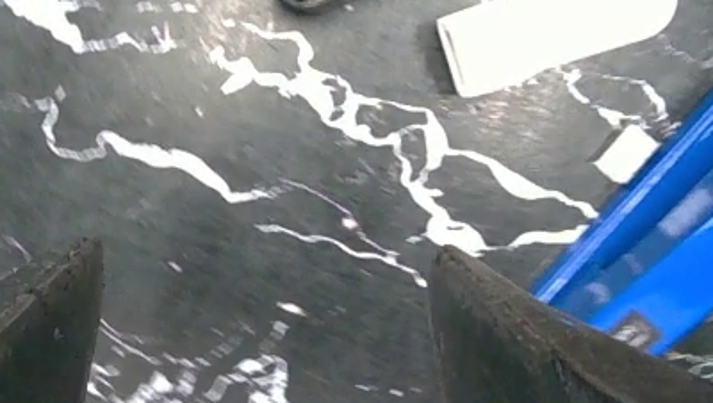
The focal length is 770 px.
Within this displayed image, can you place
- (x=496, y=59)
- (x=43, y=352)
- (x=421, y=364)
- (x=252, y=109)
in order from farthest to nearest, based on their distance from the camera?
(x=421, y=364) > (x=252, y=109) > (x=496, y=59) > (x=43, y=352)

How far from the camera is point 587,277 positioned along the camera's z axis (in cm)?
26.7

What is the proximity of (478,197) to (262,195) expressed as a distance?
0.249ft

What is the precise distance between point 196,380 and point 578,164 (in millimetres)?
157

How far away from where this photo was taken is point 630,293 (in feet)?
0.798

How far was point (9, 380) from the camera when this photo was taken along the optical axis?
0.315ft

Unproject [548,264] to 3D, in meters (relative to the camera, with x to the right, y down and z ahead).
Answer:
(0.067, 0.022, 0.284)

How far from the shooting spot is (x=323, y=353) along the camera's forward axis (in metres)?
0.282

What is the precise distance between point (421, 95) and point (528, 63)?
45 mm

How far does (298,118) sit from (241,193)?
33 millimetres

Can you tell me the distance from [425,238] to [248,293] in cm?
6.6

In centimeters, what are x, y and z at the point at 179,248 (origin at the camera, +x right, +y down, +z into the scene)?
(-6.4, 1.7, 27.2)

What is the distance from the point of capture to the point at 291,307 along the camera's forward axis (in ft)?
0.914

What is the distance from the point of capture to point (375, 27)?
0.265 meters

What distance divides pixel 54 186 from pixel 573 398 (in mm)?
225

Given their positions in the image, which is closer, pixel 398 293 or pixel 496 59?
pixel 496 59

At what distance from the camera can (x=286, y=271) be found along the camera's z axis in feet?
0.906

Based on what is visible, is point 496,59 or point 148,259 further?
point 148,259

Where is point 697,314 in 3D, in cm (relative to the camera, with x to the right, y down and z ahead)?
(10.2, 3.4, 24.4)

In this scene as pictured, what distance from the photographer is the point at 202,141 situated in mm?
266

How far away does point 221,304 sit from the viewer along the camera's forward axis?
27.6 cm

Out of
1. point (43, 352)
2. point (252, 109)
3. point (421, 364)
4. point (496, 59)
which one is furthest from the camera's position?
point (421, 364)

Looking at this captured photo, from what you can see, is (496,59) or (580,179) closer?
(496,59)
